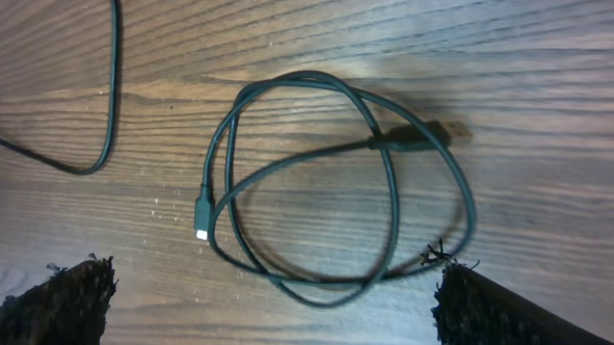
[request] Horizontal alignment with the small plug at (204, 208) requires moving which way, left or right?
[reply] left
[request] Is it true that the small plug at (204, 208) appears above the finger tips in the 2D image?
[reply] yes
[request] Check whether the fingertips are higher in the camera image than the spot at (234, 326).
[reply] yes
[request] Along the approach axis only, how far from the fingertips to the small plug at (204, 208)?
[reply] about 11.8 centimeters
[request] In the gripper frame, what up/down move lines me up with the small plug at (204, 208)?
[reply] 5.4 centimeters down
